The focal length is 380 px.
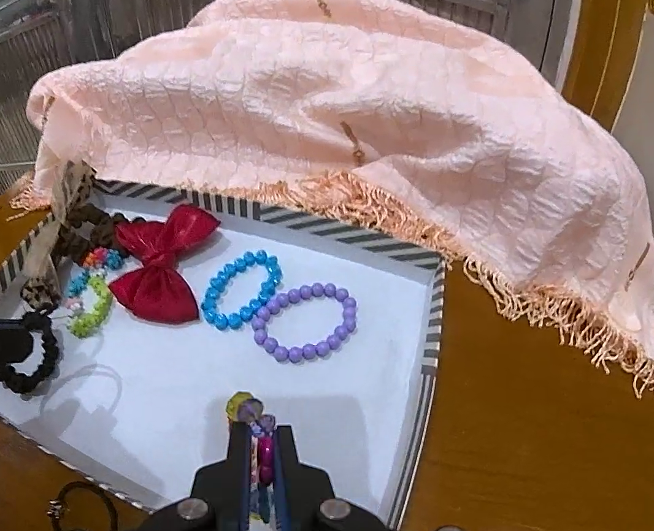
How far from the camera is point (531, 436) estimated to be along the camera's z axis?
0.713 feet

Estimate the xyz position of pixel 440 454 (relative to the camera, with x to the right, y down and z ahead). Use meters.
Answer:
(0.075, 0.111, 0.205)

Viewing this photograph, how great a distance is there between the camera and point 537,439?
0.708 feet

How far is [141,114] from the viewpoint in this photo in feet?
1.185

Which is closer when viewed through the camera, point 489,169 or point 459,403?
point 459,403

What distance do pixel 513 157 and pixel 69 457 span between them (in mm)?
380

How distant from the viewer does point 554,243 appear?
0.275 m

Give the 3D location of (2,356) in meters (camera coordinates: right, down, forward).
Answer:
(-0.152, 0.036, 0.124)

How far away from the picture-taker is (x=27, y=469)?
156mm

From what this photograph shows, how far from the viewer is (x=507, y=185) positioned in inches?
11.22

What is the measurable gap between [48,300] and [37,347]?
1.68 inches

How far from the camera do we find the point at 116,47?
0.596 meters

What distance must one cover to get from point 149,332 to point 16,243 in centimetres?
22.3

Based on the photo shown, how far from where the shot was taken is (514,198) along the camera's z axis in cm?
28.7

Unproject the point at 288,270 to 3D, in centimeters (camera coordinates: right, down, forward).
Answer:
(-2.9, 0.4, 29.0)

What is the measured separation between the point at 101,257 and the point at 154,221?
54 millimetres

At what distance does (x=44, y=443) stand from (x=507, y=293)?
372mm

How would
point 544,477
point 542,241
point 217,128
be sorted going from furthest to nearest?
point 217,128 > point 542,241 > point 544,477

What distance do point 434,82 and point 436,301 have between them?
20.7 cm

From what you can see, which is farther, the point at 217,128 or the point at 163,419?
the point at 217,128

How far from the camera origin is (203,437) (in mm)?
193

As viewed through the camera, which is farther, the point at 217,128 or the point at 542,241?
the point at 217,128

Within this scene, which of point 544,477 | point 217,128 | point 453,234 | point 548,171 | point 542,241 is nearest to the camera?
point 544,477
